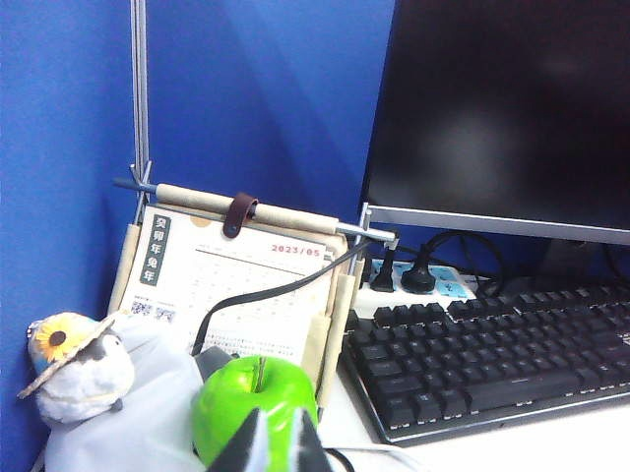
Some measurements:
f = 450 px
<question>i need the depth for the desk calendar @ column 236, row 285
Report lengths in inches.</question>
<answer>14 in</answer>
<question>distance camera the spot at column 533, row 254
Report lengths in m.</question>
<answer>0.60 m</answer>
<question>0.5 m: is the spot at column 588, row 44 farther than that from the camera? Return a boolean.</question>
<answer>False</answer>
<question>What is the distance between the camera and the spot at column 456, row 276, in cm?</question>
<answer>55 cm</answer>
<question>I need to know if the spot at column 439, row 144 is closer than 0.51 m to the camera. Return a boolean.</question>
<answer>True</answer>
